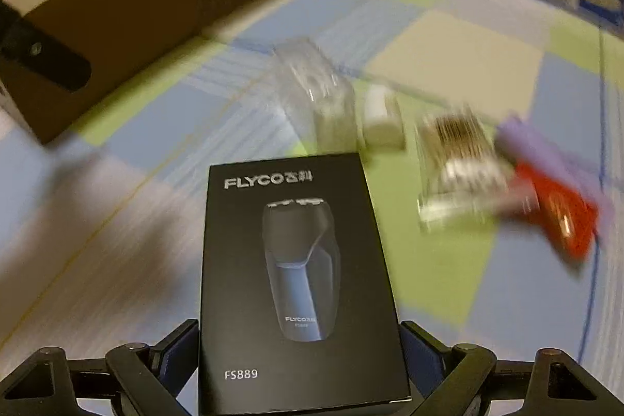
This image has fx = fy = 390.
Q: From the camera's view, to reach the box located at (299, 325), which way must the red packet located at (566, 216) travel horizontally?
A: left
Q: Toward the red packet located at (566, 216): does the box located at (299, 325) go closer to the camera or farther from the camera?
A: farther
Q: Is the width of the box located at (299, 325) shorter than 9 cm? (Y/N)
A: Y
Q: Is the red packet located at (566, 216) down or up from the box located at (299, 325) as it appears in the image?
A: up
